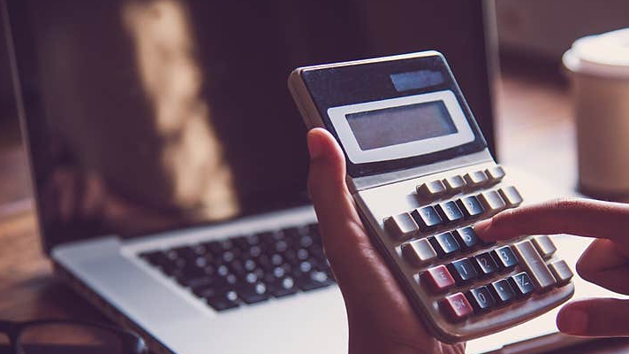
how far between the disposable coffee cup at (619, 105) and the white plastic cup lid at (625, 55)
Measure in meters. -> 0.036 m.
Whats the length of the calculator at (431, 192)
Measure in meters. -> 0.159 m.
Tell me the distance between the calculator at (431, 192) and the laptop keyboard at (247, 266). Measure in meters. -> 0.170 m.
